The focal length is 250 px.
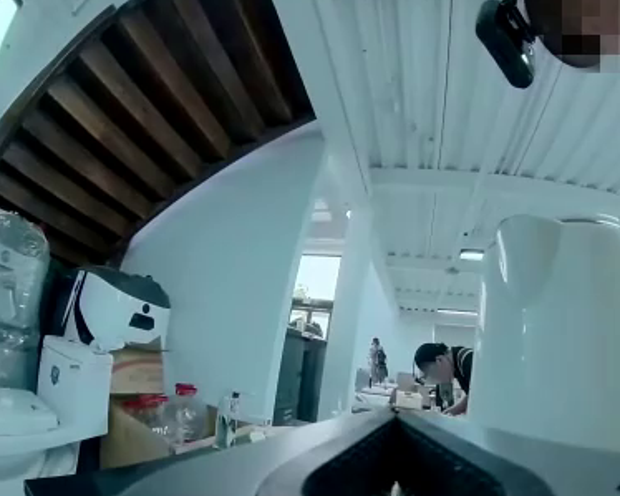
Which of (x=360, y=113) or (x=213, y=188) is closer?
(x=360, y=113)

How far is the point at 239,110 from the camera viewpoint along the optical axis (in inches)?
70.09

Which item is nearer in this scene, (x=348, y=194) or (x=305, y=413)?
(x=305, y=413)

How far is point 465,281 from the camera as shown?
3.252 m

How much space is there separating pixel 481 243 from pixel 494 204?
0.729 m

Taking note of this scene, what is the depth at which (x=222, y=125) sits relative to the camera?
1.934m

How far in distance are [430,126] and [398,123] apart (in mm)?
260

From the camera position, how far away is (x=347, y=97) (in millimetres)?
1617

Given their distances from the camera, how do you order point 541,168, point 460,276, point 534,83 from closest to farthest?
1. point 534,83
2. point 541,168
3. point 460,276

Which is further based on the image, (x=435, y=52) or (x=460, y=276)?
(x=460, y=276)

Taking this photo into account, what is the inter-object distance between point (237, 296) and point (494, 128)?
7.225ft

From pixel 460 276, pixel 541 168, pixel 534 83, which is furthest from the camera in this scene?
pixel 460 276

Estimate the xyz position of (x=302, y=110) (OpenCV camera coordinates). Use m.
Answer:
(-0.103, -1.088, 1.957)

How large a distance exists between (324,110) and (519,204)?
222.0cm

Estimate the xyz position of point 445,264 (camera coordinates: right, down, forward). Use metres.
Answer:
(2.012, 0.218, 3.394)

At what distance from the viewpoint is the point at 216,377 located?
1.390m

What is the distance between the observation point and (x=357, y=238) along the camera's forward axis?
97.62 inches

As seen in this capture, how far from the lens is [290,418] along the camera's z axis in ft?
5.545

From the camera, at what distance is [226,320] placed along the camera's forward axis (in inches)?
59.98

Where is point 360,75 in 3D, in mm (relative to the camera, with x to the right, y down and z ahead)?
(284, -1244, 1637)

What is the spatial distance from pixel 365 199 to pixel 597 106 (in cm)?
217.7

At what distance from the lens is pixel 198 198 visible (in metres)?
2.189

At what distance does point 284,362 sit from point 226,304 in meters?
0.571
